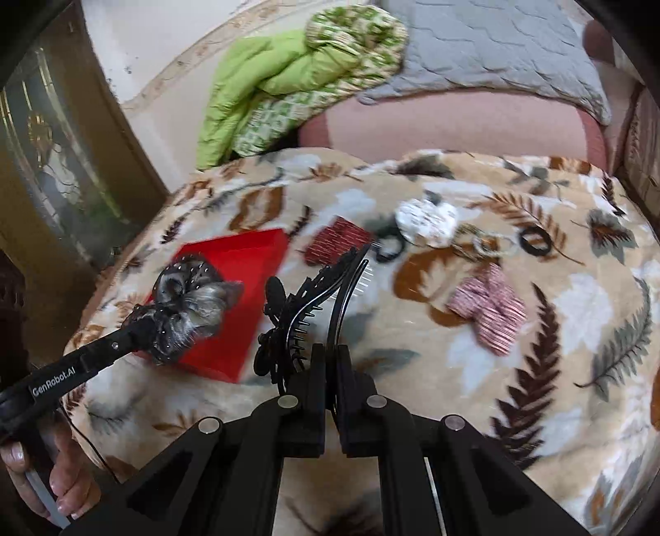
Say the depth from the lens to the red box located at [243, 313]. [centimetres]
32.7 cm

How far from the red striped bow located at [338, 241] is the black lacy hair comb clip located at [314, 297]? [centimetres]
19.8 cm

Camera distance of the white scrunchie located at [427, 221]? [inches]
11.4 in

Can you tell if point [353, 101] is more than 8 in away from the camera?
Yes

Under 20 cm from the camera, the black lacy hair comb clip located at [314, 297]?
Yes

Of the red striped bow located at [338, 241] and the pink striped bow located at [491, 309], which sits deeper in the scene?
The red striped bow

